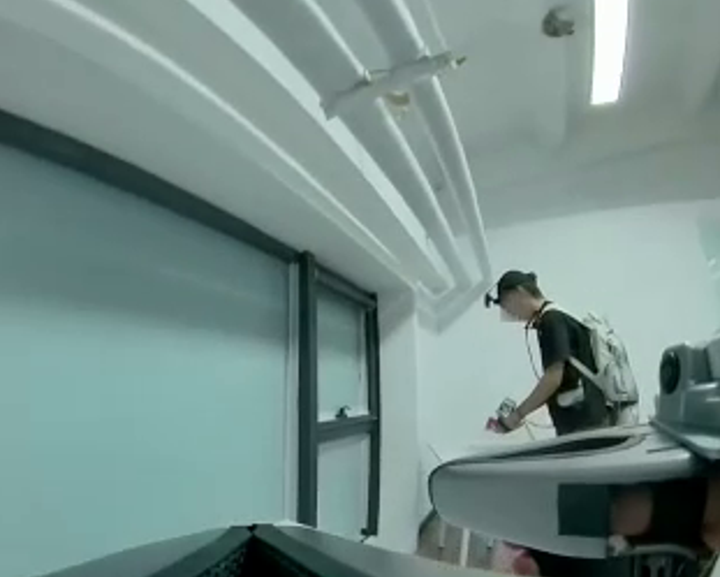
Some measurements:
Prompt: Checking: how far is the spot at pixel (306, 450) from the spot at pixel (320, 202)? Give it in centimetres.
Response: Taking depth into account, the spot at pixel (306, 450) and the spot at pixel (320, 202) are 110 cm apart.

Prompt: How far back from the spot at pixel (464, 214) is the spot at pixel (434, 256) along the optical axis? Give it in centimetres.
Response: The front-to-back separation from the spot at pixel (464, 214) back to the spot at pixel (434, 256) is 72 cm.

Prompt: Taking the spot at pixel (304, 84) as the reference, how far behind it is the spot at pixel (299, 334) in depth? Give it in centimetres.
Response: With the spot at pixel (304, 84) set to zero depth, the spot at pixel (299, 334) sits at 56 cm.

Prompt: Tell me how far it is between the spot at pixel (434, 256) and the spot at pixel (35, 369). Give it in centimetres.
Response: In the real scene, the spot at pixel (434, 256) and the spot at pixel (35, 369) are separated by 253 cm, point to point.

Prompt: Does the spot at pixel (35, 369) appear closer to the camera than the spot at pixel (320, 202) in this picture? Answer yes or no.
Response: Yes.

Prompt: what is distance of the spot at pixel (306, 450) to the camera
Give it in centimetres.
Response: The distance from the camera to the spot at pixel (306, 450) is 149 cm.

